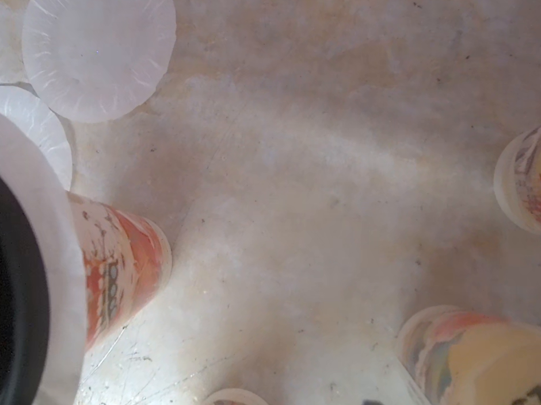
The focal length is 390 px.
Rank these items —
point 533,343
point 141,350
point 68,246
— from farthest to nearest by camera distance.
point 141,350 > point 533,343 > point 68,246

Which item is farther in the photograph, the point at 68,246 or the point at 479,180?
the point at 479,180

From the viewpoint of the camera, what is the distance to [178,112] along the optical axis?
10.39 inches

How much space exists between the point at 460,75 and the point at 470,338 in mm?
155

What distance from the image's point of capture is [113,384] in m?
0.250

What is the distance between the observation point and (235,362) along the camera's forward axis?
0.252 metres

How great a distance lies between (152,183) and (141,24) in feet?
0.340

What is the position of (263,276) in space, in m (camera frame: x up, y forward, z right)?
(-0.045, 0.256, -0.006)

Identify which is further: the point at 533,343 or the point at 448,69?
the point at 448,69

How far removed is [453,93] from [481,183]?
5.4 cm

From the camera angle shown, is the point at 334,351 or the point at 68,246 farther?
the point at 334,351

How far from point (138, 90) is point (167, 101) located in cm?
2.1

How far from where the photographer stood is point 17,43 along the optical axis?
268 millimetres

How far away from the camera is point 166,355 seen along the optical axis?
0.826 ft

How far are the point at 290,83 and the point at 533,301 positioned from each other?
7.41 inches

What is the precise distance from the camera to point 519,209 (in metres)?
0.242

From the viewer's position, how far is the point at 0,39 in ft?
0.880

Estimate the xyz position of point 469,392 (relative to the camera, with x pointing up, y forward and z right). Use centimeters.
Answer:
(-6.4, 15.1, 6.9)

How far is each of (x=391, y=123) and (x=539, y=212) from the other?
88 millimetres

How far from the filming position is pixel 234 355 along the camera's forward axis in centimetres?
25.2

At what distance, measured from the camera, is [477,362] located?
0.160 m

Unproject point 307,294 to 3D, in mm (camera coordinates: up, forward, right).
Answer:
(-55, 255, 21)

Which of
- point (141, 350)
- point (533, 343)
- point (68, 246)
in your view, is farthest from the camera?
point (141, 350)
